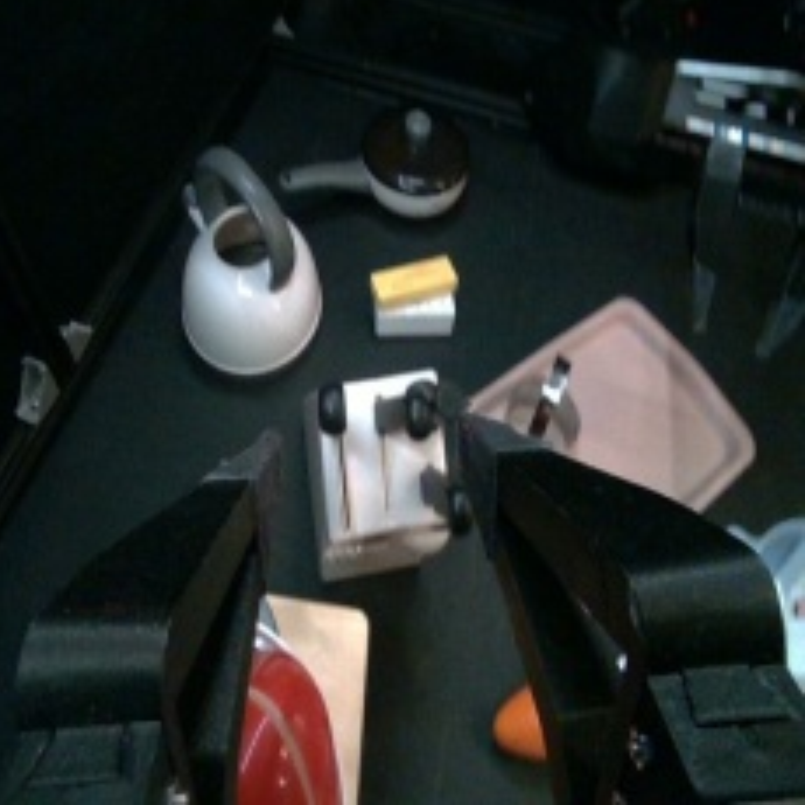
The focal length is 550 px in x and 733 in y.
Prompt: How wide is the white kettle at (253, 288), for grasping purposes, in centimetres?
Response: The white kettle at (253, 288) measures 10.3cm across.

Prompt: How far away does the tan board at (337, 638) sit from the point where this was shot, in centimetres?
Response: The tan board at (337, 638) is at a depth of 26.4cm.

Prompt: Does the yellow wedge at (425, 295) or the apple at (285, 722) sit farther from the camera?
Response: Depth comparison of the yellow wedge at (425, 295) and the apple at (285, 722): the farther is the yellow wedge.

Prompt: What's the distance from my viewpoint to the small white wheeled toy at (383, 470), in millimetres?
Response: The distance from the camera to the small white wheeled toy at (383, 470) is 300mm.

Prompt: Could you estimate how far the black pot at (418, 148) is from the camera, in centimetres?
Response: In camera coordinates, the black pot at (418, 148) has a depth of 54.5cm.

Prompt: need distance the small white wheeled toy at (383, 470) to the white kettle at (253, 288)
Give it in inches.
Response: distance from the small white wheeled toy at (383, 470) to the white kettle at (253, 288) is roughly 7.1in

